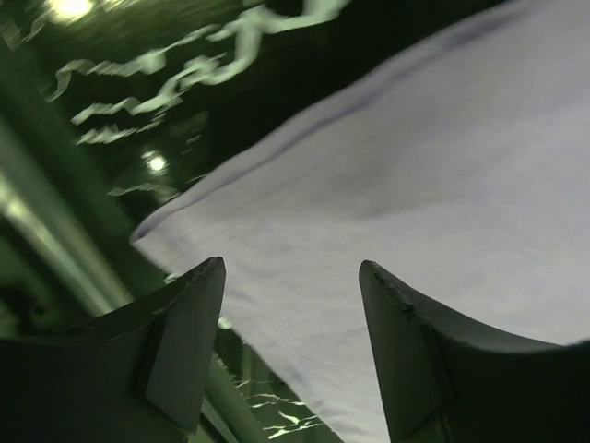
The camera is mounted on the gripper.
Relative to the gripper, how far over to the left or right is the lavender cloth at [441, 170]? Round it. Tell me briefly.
Measured left/right from the fingertips, the lavender cloth at [441, 170] sits 0.07 m to the right.
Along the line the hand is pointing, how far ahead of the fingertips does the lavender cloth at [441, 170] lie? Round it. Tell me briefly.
The approach depth from the fingertips to the lavender cloth at [441, 170] is about 0.04 m.
